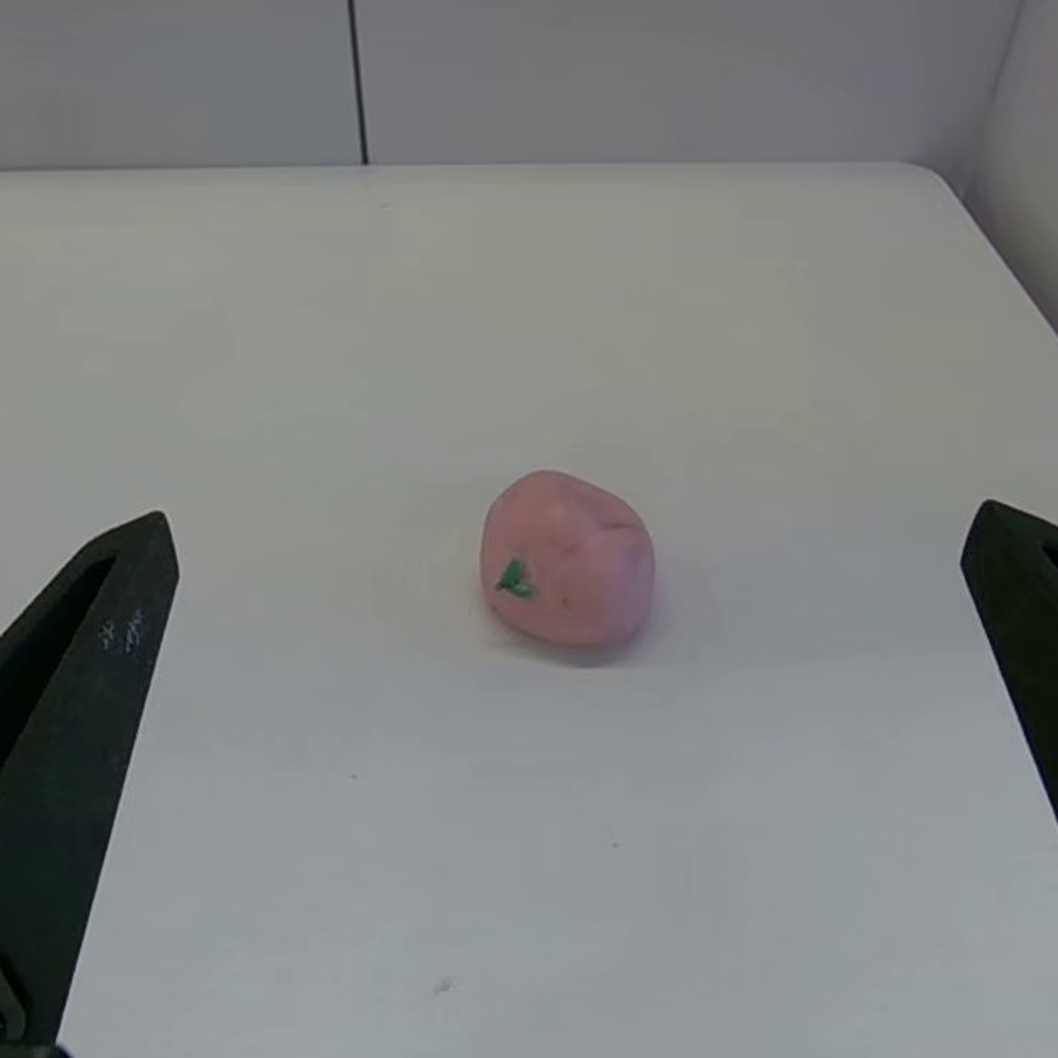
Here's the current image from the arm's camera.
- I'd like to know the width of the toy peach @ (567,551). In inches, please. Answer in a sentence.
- To fit around the toy peach @ (567,551), the fingers should spread 2 inches.
